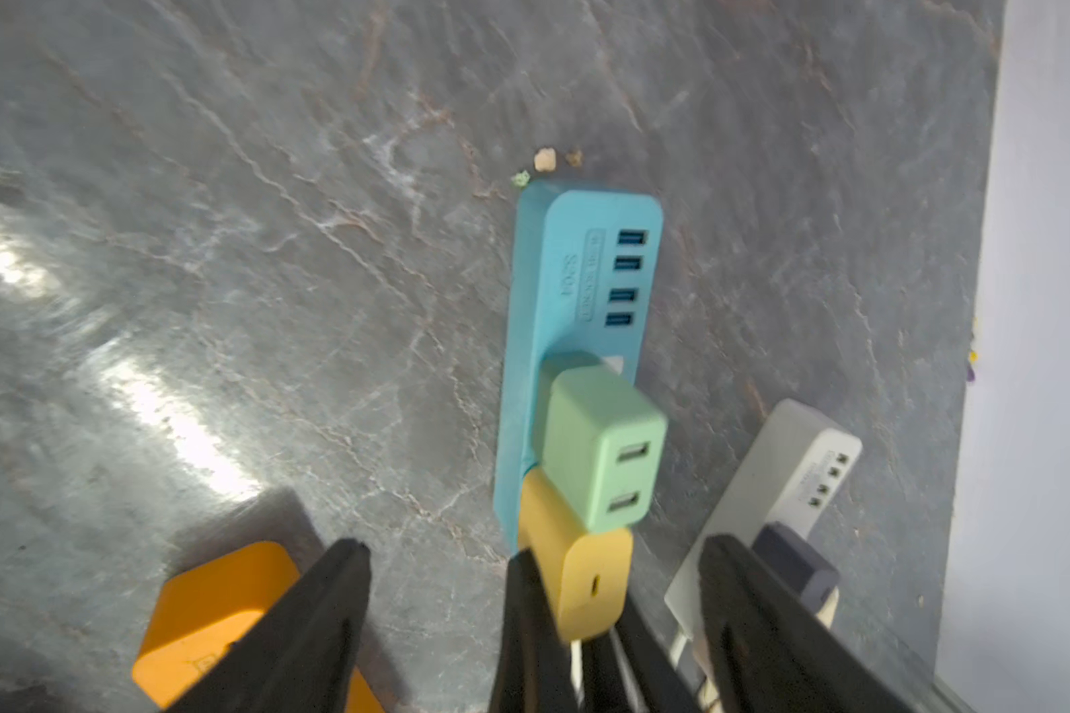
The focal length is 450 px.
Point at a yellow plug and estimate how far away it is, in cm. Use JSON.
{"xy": [581, 561], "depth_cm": 12.8}
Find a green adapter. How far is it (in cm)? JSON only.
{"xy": [598, 447], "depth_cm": 11.7}
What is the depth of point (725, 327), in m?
0.251
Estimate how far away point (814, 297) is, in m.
0.267
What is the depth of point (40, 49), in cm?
12.5
